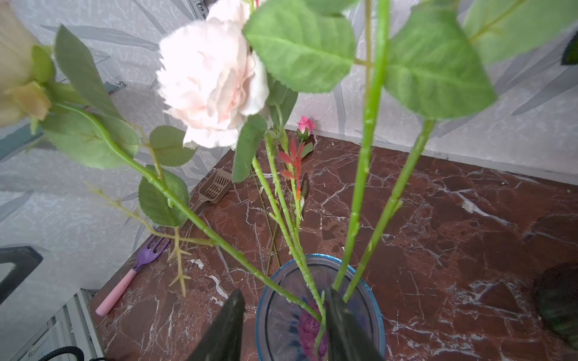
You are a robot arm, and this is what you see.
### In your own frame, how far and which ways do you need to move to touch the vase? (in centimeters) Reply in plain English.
0.6 cm right, 11.1 cm down and 5.0 cm forward, relative to the hand.

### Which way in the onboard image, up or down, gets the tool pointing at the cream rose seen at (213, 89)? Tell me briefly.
Up, in the image.

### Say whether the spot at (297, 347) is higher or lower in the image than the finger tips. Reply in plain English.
In the image, the spot at (297, 347) appears lower than the finger tips.

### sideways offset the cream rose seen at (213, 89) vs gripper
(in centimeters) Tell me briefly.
Something like 3.2 cm left.

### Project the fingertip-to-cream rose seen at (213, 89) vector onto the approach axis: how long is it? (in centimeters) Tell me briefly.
4.8 cm more.

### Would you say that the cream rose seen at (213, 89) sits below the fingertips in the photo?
No.

